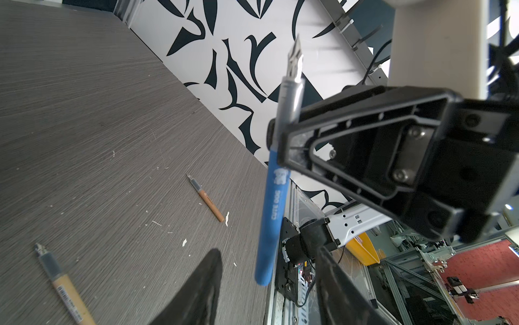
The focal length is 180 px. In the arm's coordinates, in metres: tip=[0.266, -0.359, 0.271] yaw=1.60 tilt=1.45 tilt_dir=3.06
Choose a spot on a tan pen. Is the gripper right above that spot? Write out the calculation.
Tan pen: pixel (195, 184)
Spot straight below the gripper: (262, 261)
Gap right in the picture ~ 0.017 m (measured parallel to the ground, though from here the point appears left of the landing spot)
Gap up in the picture ~ 0.242 m
Picture right, in the arm's axes = (cos(yaw), sin(yaw)) = (cos(1.60), sin(1.60)) = (-0.029, 1.000)
Picture up, in the arm's axes = (-sin(yaw), cos(yaw)) = (-1.000, -0.029)
Move = gap right * picture right + gap up * picture up = 0.017 * (-0.029, 1.000) + 0.242 * (-1.000, -0.029) = (-0.242, 0.010) m
Goal = tip + move = (0.266, -0.359) + (-0.242, 0.010) = (0.024, -0.349) m
Distance to move = sqrt((-0.242)**2 + 0.010**2) = 0.242 m
Lined up (within 0.02 m)? 0.242 >= 0.02, so no
